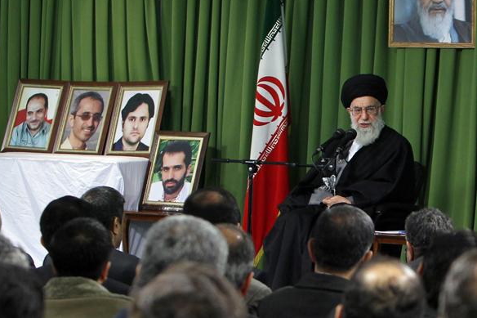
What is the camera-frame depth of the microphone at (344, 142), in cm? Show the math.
Opposite edges: (355, 130), (335, 155)
Physical size parallel to the image plane ~ 20.1 cm
Size in pixels = sqrt((355 - 335)**2 + (155 - 130)**2) = 32 px
Focal length ~ 1390 px
Depth = focal length * physical size / size in pixels = 1390 * 20.1 / 32 = 873.1 cm
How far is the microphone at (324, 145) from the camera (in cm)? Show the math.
Opposite edges: (312, 156), (341, 128)
Physical size parallel to the image plane ~ 24.8 cm
Size in pixels = sqrt((341 - 312)**2 + (156 - 128)**2) = 40 px
Depth = focal length * physical size / size in pixels = 1390 * 24.8 / 40 = 861.8 cm
